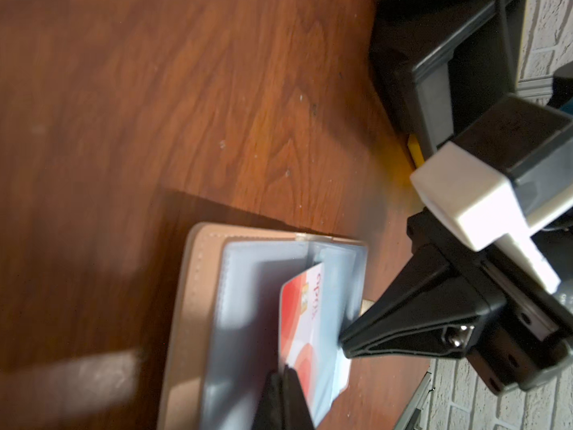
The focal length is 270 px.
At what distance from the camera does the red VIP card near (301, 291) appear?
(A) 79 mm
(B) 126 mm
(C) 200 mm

B

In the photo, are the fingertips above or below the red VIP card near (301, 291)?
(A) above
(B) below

B

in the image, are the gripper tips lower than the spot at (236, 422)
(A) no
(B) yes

A

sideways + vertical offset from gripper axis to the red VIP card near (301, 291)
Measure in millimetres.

8 mm to the right, 4 mm up.

